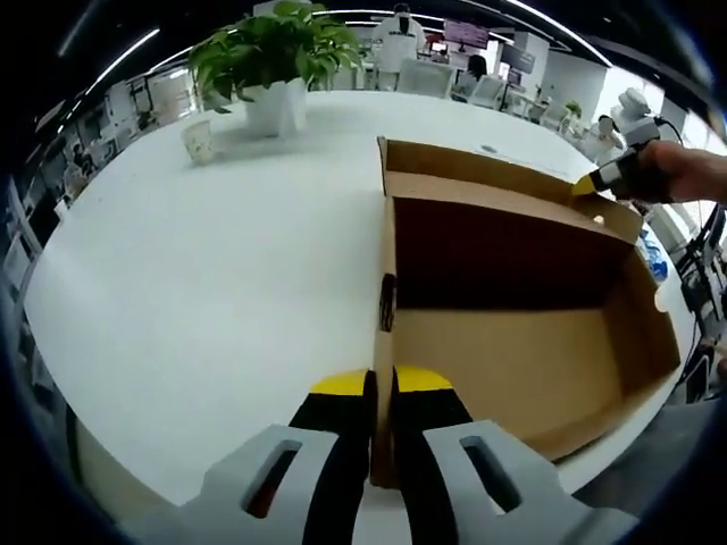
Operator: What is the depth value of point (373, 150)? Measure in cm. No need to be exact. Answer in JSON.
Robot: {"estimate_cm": 39}
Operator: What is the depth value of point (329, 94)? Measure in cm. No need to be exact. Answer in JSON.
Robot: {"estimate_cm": 75}
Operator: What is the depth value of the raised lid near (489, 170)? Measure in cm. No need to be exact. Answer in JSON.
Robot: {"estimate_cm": 28}
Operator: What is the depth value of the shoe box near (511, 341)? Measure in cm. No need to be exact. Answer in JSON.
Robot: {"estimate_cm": 17}
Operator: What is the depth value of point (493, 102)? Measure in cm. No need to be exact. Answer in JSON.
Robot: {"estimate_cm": 214}
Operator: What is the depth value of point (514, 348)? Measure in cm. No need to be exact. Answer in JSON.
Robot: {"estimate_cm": 17}
